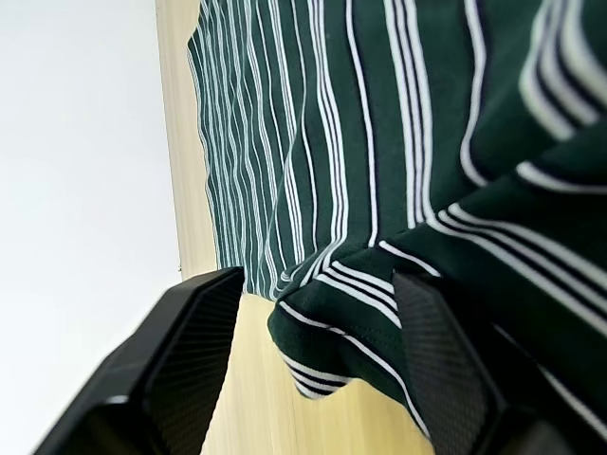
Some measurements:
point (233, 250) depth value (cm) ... 26.8
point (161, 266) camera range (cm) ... 73.9
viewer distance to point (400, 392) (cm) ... 9.9
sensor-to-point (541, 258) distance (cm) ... 6.3
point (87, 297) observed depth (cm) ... 64.9
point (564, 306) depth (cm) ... 6.2
